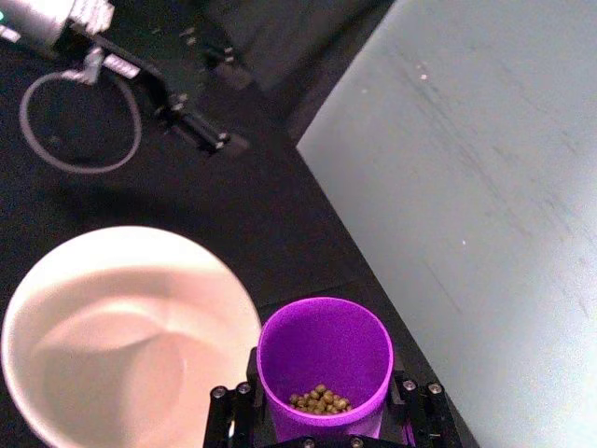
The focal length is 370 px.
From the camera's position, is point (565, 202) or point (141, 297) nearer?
point (141, 297)

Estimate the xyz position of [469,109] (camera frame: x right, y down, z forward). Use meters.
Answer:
(0.330, -0.220, 0.700)

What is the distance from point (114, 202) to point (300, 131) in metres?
0.594

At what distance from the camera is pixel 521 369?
2.156ft

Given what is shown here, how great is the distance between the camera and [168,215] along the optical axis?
1.157 ft

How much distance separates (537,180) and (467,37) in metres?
0.304

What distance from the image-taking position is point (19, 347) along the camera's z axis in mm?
159

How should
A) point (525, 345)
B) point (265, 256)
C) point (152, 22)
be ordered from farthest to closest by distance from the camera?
point (525, 345) > point (265, 256) > point (152, 22)

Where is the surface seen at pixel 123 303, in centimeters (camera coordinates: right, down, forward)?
(-12.0, 5.5, 25.3)

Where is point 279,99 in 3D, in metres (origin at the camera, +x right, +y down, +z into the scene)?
(-0.042, -0.290, 0.851)

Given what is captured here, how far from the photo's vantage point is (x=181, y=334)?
10.41 inches

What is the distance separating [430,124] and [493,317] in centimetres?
39.7

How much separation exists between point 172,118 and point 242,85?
0.096 metres

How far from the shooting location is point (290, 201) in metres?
0.497

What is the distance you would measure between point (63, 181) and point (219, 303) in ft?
0.573

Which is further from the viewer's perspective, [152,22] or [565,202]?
[565,202]

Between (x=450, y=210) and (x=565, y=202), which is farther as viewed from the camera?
(x=450, y=210)

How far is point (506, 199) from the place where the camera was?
0.662 m

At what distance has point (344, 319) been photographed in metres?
0.162

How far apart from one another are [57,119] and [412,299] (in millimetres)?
701

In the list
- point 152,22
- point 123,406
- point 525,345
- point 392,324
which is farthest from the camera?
point 525,345

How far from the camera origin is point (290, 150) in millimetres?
583

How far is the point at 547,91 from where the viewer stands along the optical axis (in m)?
0.619
